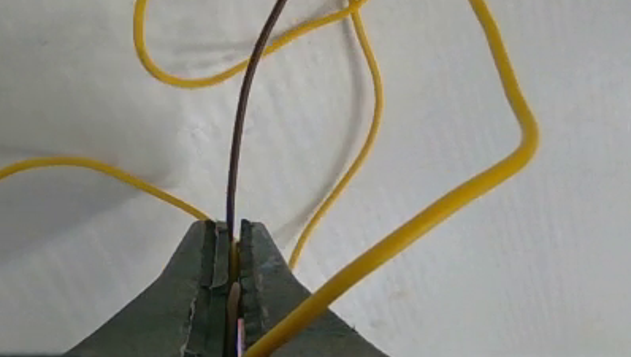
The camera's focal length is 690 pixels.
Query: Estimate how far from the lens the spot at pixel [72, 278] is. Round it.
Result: 17 cm
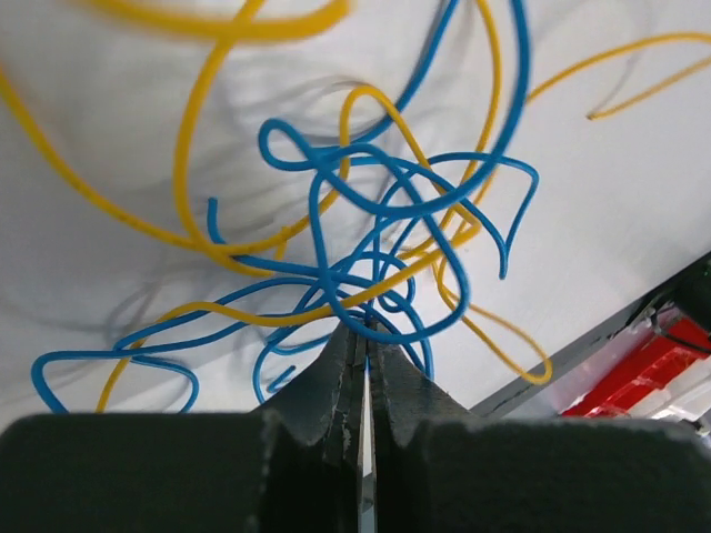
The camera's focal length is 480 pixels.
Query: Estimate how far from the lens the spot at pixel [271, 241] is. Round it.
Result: 12 cm
